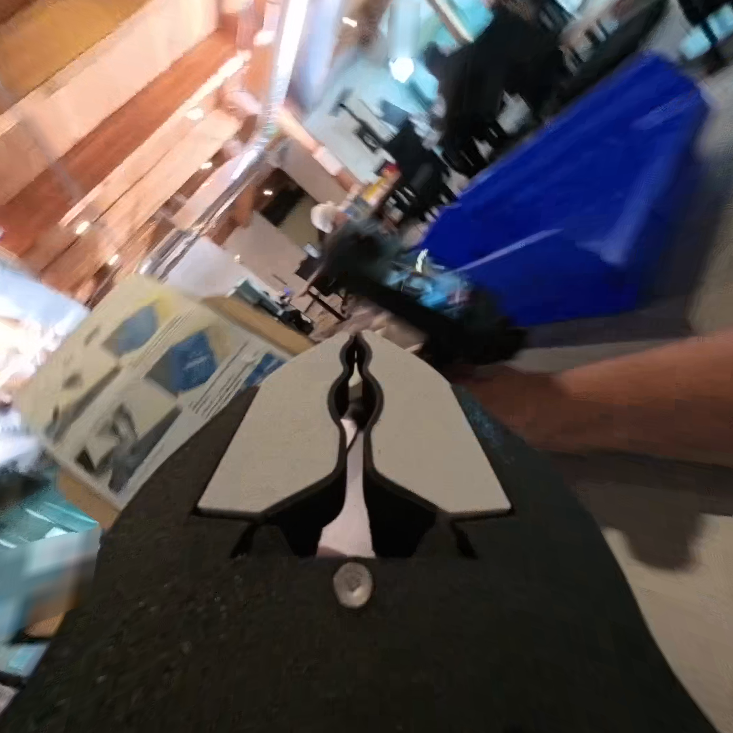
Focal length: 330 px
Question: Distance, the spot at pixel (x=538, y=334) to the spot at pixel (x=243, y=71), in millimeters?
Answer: 5987 mm

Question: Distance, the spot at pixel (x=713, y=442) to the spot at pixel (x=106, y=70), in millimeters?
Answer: 4623 mm

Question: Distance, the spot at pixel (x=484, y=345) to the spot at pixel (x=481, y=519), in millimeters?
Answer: 137 mm

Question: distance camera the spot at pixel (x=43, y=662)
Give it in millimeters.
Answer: 44 mm

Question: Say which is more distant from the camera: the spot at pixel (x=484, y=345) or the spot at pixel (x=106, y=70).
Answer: the spot at pixel (x=106, y=70)

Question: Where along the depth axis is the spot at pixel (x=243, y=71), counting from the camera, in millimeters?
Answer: 4334 mm

